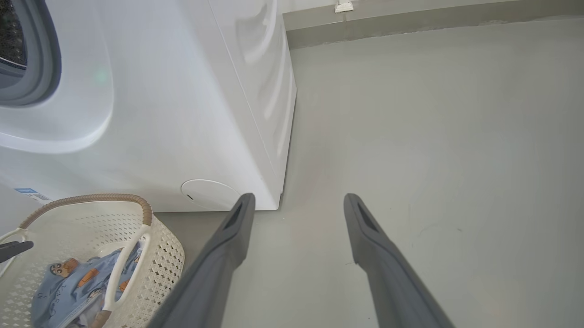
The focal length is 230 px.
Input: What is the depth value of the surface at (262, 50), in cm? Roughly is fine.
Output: 36cm
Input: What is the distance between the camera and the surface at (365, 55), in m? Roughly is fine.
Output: 0.74m
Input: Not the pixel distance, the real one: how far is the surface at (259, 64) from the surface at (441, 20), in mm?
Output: 762mm
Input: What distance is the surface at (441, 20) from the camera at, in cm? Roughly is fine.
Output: 74cm
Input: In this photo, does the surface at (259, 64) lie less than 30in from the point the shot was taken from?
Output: yes
